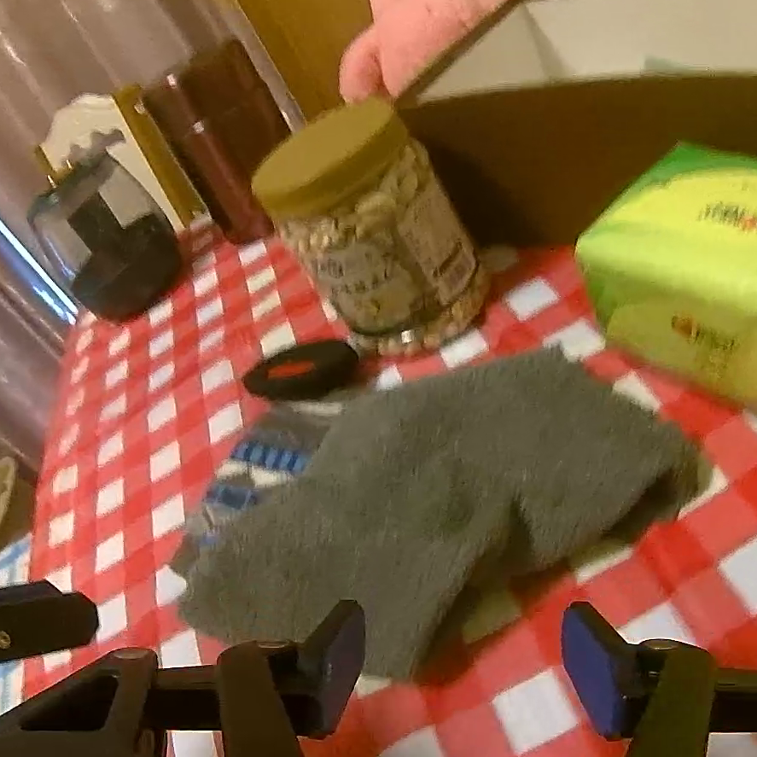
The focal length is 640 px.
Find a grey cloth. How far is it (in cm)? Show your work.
Location: (446, 483)
Endpoints: (222, 638), (613, 392)
Size in pixels = √((613 − 222)² + (638 − 392)²) = 462 px
Physical size ≈ 21.5 cm
Distance = focal length × physical size / size in pixels = 640 × 21.5 / 462 = 29.8 cm
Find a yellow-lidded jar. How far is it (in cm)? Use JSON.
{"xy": [352, 190], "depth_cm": 30.5}
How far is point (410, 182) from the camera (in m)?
0.321
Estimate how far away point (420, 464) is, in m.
0.289
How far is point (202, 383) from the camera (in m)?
0.460
